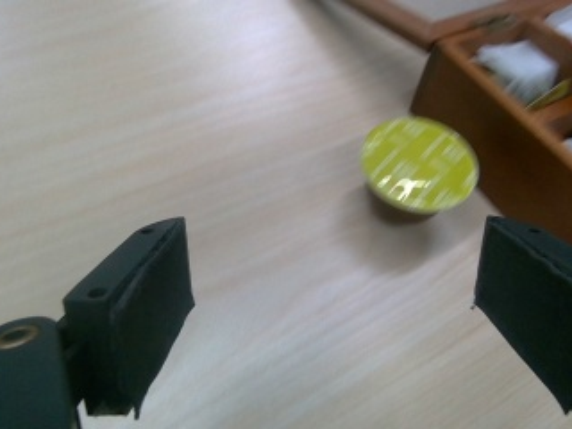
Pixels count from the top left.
<question>How far is the yellow-green lid seen at 420,167 from where the picture was taken?</question>
<answer>about 6.8 in</answer>
<question>Please report the distance between the lens and point 378,374.</question>
<answer>about 6.4 in</answer>
<question>At what distance from the camera does point 386,222 appear?</question>
<answer>about 7.8 in</answer>
<question>In this picture, how far from the camera is the wooden box seen at 533,168?</question>
<answer>about 6.8 in</answer>
